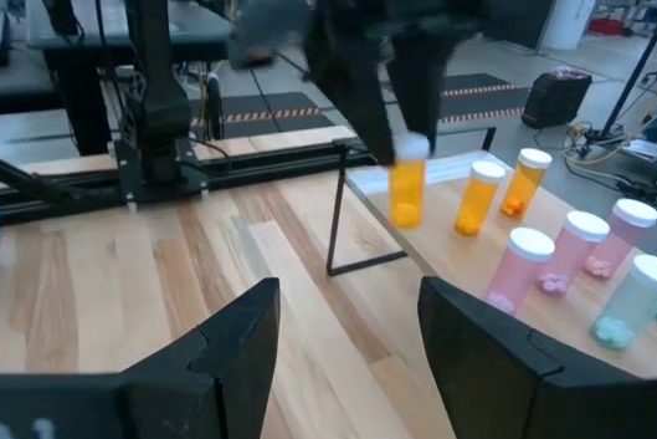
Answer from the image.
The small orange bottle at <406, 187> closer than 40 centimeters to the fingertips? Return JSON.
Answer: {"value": true}
